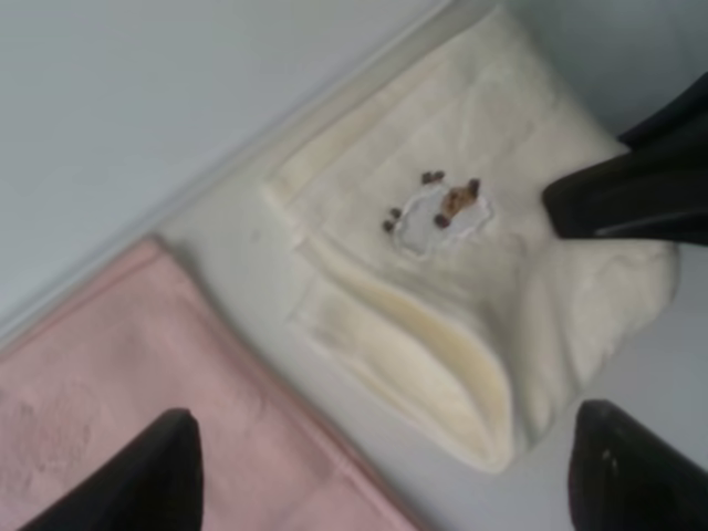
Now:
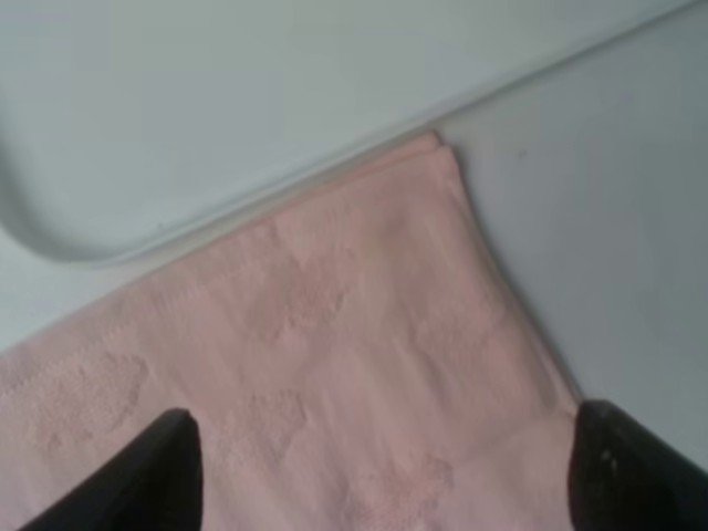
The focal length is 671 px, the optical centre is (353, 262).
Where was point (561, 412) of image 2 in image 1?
[339, 477]
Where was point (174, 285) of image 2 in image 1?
out of view
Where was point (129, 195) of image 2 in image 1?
out of view
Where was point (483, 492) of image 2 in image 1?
out of view
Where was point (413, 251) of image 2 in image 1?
[153, 367]
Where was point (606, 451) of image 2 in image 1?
on the gripper
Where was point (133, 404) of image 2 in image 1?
out of view
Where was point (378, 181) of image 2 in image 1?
[99, 306]
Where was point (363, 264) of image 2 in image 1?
[102, 395]
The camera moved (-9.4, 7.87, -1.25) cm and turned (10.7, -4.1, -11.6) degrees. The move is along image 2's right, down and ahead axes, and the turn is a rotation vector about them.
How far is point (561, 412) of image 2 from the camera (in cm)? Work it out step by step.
Same point in image 1: (339, 477)
Lens distortion: small
With the camera's turn undone = (339, 477) rotated by (-10.7, 4.1, 11.6) degrees = (328, 622)
Disparity in x = 328 - 561 = -233 px
Pixels from centre = 328 - 353 = -25 px
Depth = (focal length * move right - pixels from centre * move ahead) / disparity = (671 * (-9.4) - (-25) * (-1.25)) / (-233) = (-6307.4 - 31.25) / (-233) = -6338.65 / (-233) = 27.2 cm
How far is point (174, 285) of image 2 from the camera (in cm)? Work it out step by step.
Same point in image 1: out of view, so can't triangulate
Depth by eye ≈ 25.3 cm
